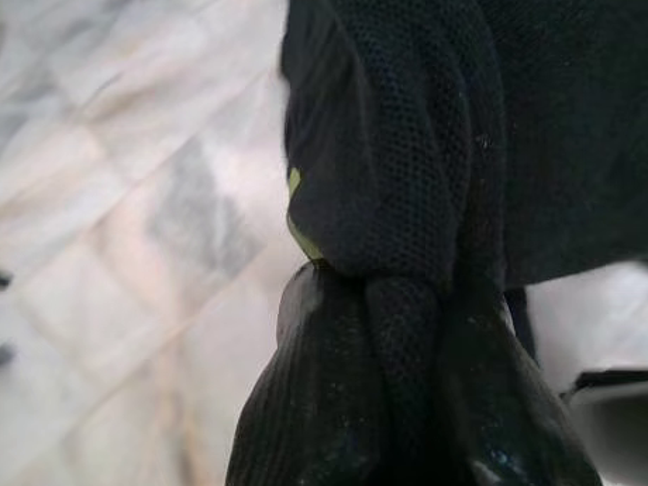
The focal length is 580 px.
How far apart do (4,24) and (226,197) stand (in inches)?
23.47

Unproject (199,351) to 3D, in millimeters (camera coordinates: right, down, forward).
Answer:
(-192, 167, 878)

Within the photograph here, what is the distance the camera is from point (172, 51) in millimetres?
1010

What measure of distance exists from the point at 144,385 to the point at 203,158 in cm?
37.6

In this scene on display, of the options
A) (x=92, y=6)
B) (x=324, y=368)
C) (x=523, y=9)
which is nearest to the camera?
(x=324, y=368)

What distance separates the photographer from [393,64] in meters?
0.069

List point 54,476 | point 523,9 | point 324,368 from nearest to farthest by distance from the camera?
point 324,368, point 523,9, point 54,476

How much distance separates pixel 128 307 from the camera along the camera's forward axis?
91.8 centimetres

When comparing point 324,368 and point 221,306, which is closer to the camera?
point 324,368

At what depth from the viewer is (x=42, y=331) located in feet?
3.081

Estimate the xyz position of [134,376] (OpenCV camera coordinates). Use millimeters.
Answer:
(-295, 208, 891)

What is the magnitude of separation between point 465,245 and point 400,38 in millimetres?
28

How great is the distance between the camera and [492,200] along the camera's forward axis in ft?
0.259

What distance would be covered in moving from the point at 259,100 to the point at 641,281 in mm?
643

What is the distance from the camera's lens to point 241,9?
1.001 m

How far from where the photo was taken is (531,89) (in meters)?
0.091

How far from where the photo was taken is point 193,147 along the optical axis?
3.150 ft

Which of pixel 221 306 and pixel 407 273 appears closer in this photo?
pixel 407 273

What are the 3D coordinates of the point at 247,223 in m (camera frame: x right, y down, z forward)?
(-0.122, -0.032, 0.910)

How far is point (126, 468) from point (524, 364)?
0.924 metres

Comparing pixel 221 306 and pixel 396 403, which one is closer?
pixel 396 403

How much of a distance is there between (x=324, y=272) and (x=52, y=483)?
3.211ft

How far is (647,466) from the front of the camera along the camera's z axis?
0.323m
